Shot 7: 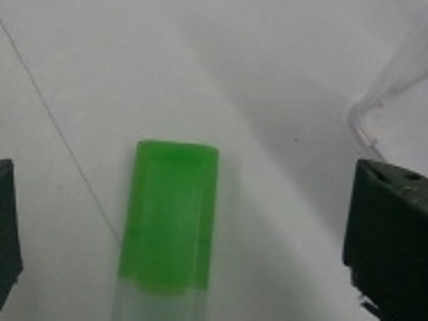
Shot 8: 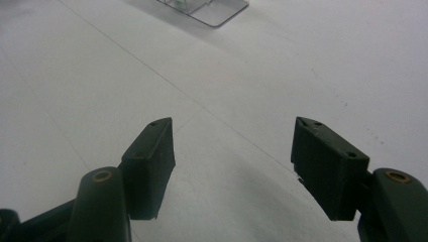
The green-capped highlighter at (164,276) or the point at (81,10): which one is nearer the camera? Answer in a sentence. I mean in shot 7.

Looking at the green-capped highlighter at (164,276) and the point at (81,10), the camera sits closer to the green-capped highlighter at (164,276).

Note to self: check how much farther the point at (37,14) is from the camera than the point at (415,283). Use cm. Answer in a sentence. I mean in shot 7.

The point at (37,14) is farther from the camera than the point at (415,283) by 8.1 cm.

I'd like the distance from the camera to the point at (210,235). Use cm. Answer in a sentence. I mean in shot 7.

The camera's distance to the point at (210,235) comes out to 13.5 cm.

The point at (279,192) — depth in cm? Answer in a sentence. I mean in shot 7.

The picture puts the point at (279,192) at a depth of 14.9 cm.

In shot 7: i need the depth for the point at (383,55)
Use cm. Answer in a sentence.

In camera coordinates, the point at (383,55) has a depth of 16.8 cm.

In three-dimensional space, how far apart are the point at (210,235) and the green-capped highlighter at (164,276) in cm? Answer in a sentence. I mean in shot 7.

The direct distance between the point at (210,235) and the green-capped highlighter at (164,276) works out to 1.7 cm.

